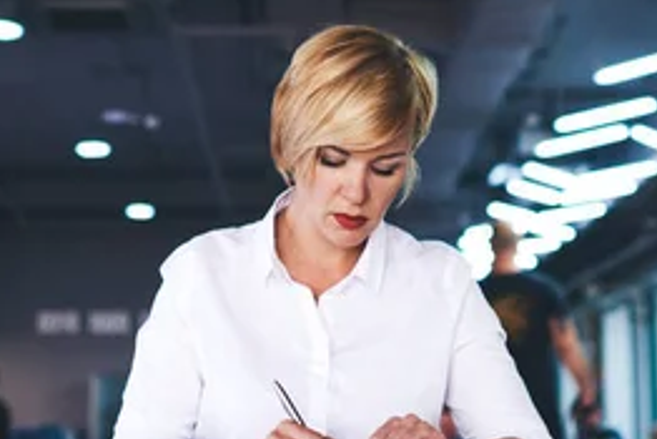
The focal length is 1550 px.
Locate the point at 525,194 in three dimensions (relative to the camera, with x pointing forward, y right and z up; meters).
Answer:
(15.02, 1.92, 0.24)

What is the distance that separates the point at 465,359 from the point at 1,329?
16206mm

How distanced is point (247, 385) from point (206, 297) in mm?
138

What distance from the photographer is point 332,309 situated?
2.22 m

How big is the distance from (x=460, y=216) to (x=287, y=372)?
16.3m

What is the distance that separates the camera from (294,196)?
2289 millimetres

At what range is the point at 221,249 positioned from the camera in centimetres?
226

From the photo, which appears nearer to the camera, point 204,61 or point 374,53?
point 374,53

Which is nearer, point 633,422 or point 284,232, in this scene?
point 284,232

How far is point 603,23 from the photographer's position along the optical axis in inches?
440

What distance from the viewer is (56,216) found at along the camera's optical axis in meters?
18.2

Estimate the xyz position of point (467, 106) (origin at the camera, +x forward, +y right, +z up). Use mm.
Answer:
(11913, 1076, 872)

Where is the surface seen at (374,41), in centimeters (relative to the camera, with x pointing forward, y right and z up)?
(213, 6, 25)

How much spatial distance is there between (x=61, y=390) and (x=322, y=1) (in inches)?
341

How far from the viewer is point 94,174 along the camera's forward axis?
17124 mm

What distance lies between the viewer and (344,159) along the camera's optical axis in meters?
2.14

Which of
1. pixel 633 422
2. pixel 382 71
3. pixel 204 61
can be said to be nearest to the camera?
pixel 382 71

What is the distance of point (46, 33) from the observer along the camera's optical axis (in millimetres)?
10203

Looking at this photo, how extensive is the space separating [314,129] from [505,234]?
16.1 ft

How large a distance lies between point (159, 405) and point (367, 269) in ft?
1.16

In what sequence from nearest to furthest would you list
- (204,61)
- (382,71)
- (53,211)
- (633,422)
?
(382,71), (204,61), (53,211), (633,422)

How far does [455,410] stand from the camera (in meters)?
2.27

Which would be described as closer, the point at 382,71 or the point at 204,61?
the point at 382,71
